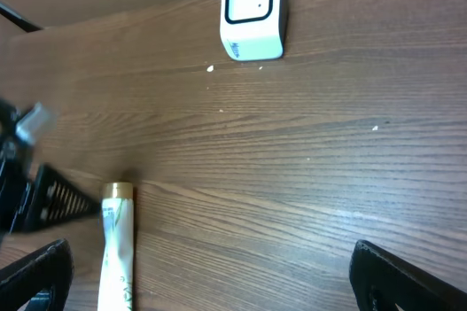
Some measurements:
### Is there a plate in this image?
nope

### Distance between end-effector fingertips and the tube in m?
0.377 metres

